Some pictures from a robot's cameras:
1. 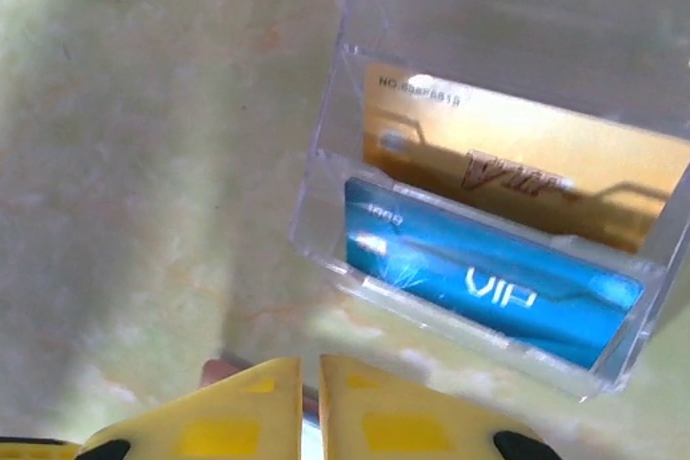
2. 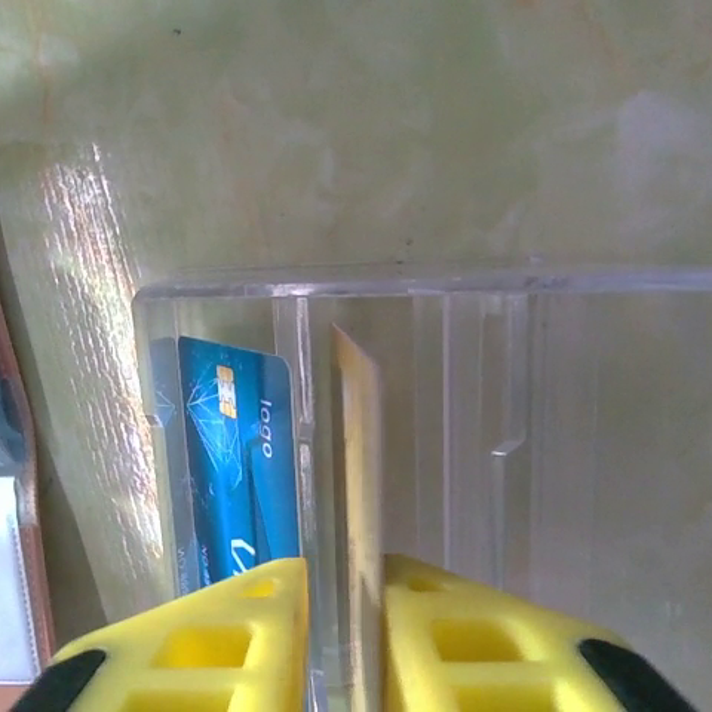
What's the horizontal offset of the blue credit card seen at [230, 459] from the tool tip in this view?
That's 2.3 centimetres left.
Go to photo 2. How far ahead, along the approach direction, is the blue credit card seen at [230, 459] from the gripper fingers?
Estimated 3.5 centimetres.
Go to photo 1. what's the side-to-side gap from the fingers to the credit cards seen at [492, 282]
Roughly 5.7 centimetres right.
